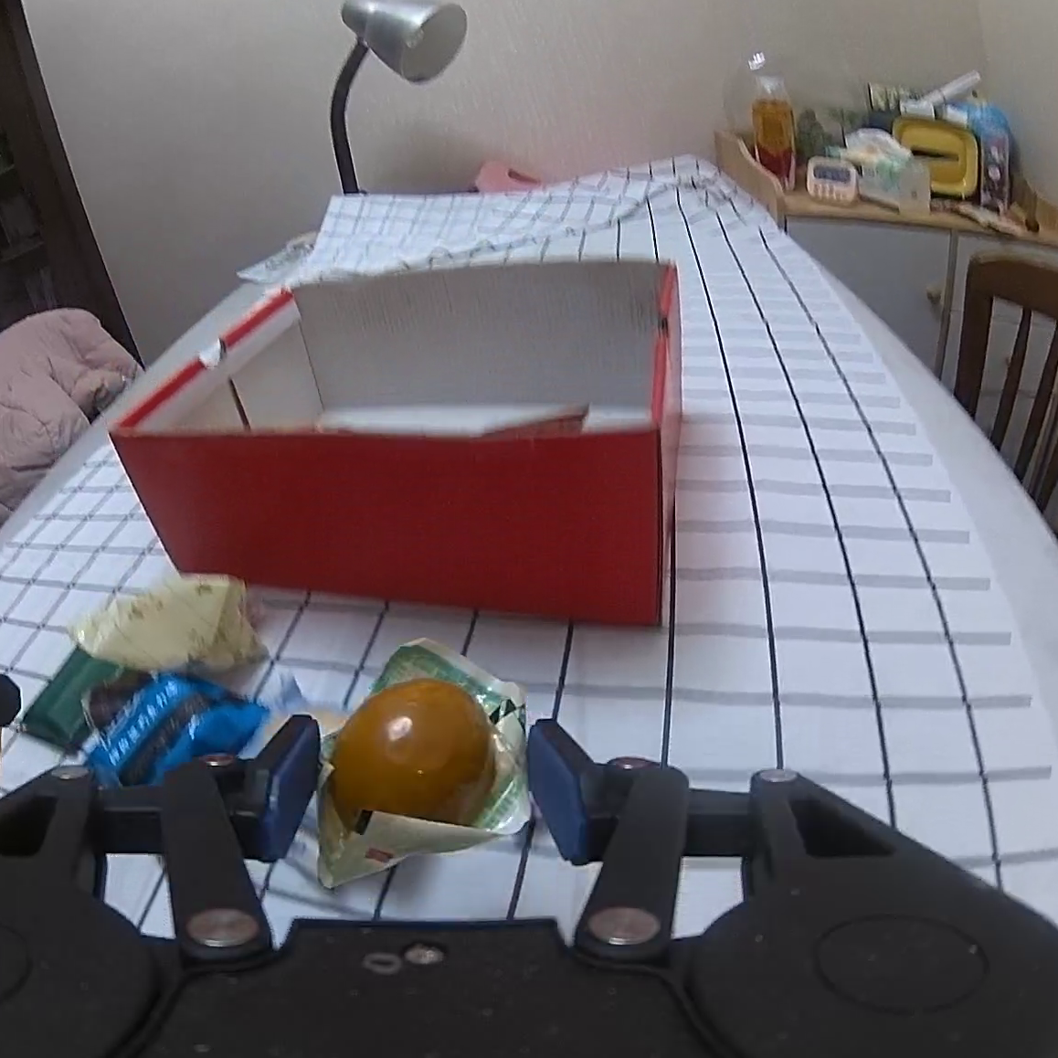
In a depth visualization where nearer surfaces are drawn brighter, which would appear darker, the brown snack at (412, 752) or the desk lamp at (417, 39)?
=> the desk lamp
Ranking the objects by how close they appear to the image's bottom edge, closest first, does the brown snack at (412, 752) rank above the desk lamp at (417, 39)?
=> yes
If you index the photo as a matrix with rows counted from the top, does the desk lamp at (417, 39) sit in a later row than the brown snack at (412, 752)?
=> no
